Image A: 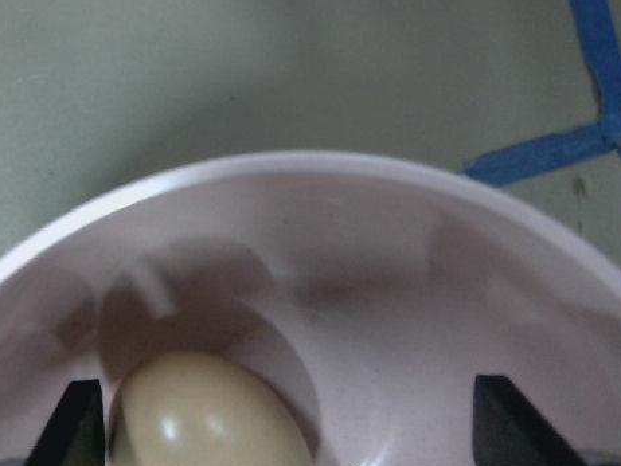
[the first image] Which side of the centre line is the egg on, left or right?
left
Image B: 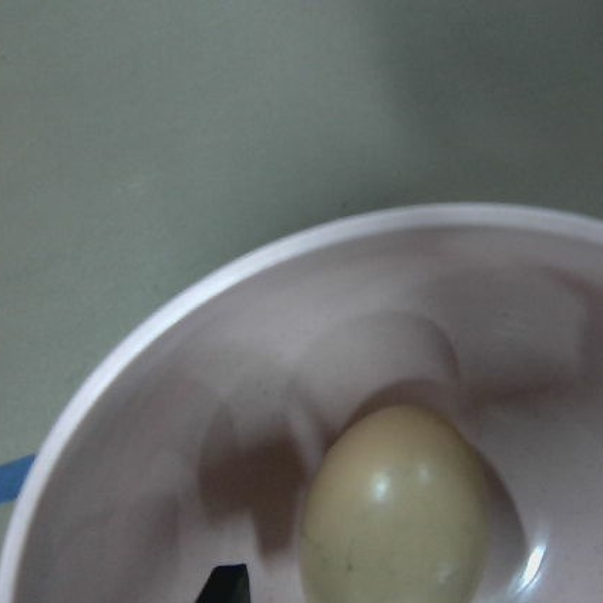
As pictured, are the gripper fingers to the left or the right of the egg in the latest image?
right
